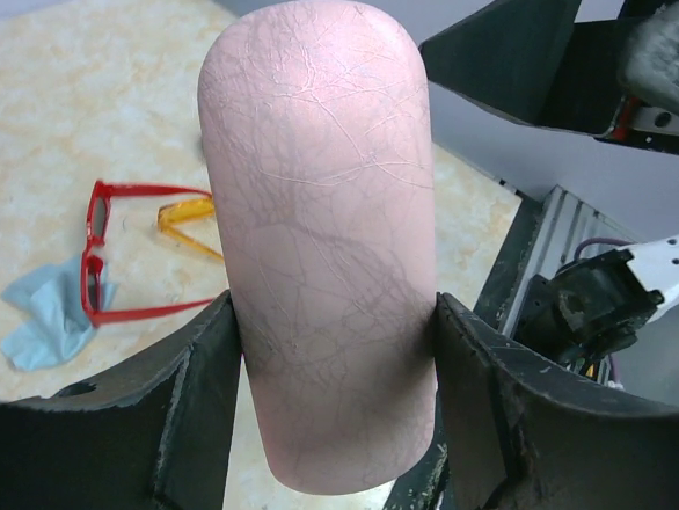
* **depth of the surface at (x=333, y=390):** 5 in
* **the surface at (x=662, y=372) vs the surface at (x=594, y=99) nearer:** The surface at (x=594, y=99)
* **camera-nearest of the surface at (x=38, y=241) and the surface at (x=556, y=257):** The surface at (x=38, y=241)
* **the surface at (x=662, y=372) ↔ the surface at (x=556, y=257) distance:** 7 in
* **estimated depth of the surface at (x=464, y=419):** 4 in
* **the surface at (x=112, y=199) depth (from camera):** 19 in
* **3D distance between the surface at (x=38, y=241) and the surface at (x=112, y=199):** 3 in
